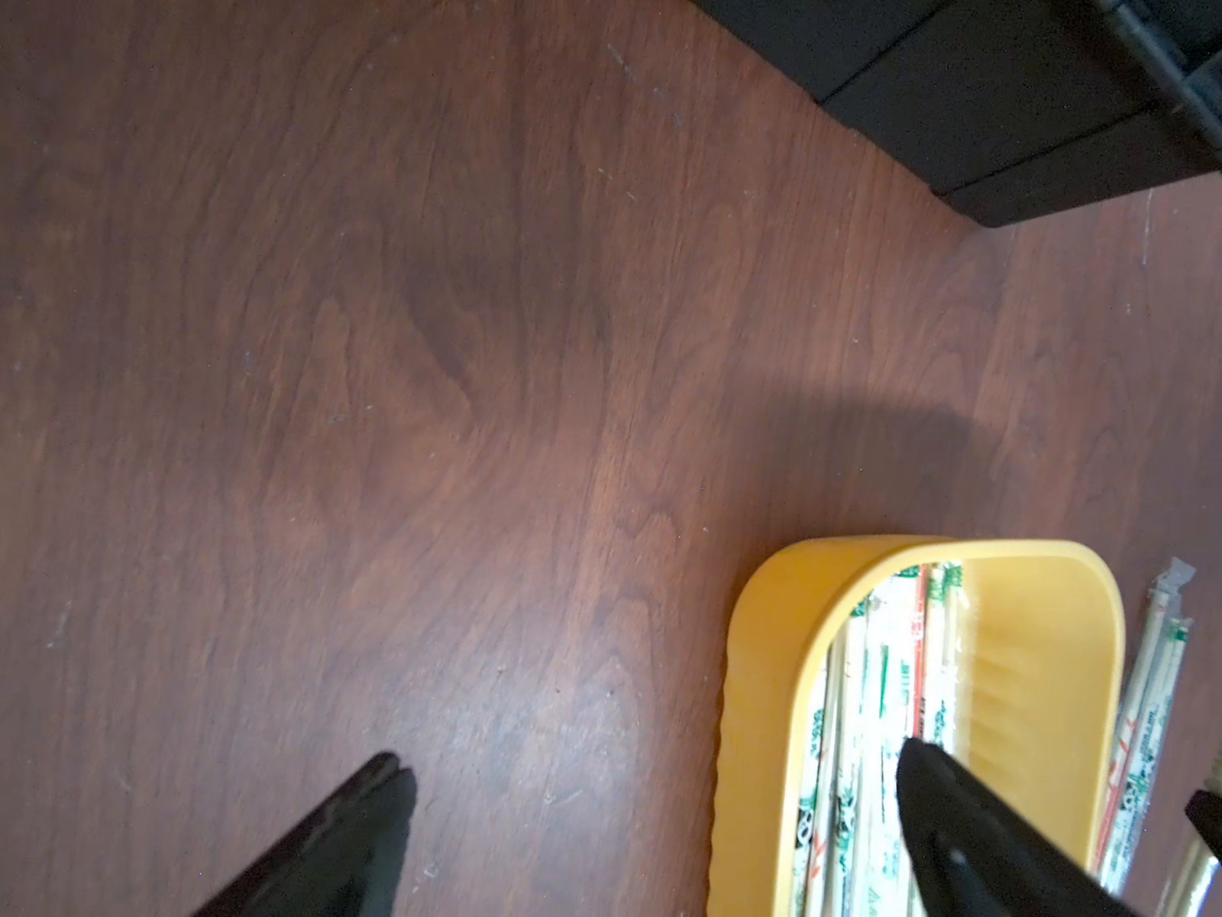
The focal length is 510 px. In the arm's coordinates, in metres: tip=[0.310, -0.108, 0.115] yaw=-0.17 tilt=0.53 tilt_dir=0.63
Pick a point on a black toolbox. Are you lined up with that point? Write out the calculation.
Black toolbox: at (1046, 106)
Spot straight below the gripper: (558, 586)
Offset right in the picture ≈ 0.145 m
Offset up in the picture ≈ 0.149 m
Picture right, in the arm's axes = (cos(yaw), sin(yaw)) = (cos(-0.17), sin(-0.17)) = (0.986, -0.169)
Picture up, in the arm's axes = (-sin(yaw), cos(yaw)) = (0.169, 0.986)
Move = offset right × picture right + offset up × picture up = 0.145 × (0.986, -0.169) + 0.149 × (0.169, 0.986) = (0.168, 0.122) m
Goal = tip + move = (0.310, -0.108) + (0.168, 0.122) = (0.478, 0.014) m
Distance to move = √(0.168² + 0.122²) = 0.208 m
Lined up (within 0.02 m)? 0.208 ≥ 0.02, so no
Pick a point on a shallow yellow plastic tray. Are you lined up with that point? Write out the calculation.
Shallow yellow plastic tray: at (1046, 635)
Spot straight below the gripper: (558, 586)
Offset right in the picture ≈ 0.210 m
Offset up in the picture ≈ -0.035 m
Picture right, in the arm's axes = (cos(yaw), sin(yaw)) = (cos(-0.17), sin(-0.17)) = (0.986, -0.169)
Picture up, in the arm's axes = (-sin(yaw), cos(yaw)) = (0.169, 0.986)
Move = offset right × picture right + offset up × picture up = 0.210 × (0.986, -0.169) + (-0.035) × (0.169, 0.986) = (0.201, -0.070) m
Goal = tip + move = (0.310, -0.108) + (0.201, -0.070) = (0.511, -0.178) m
Distance to move = √(0.201² + (-0.070)²) = 0.213 m
Lined up (within 0.02 m)? 0.213 ≥ 0.02, so no
